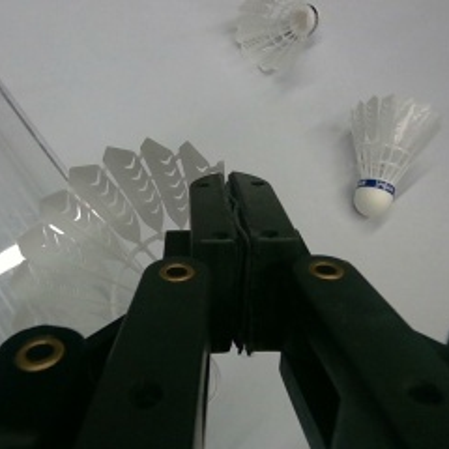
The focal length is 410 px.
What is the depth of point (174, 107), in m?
0.306
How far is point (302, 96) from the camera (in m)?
0.340
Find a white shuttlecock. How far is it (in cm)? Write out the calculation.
Pixel: (275, 23)
Edge pixels: (236, 35), (309, 35)
Size in the image = 309 − 236 = 73 px
True size ≈ 6.4 cm
Distance from the camera = focal length × true size / size in the image = 410 × 6.4 / 73 = 35.9 cm
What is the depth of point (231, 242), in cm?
8.6
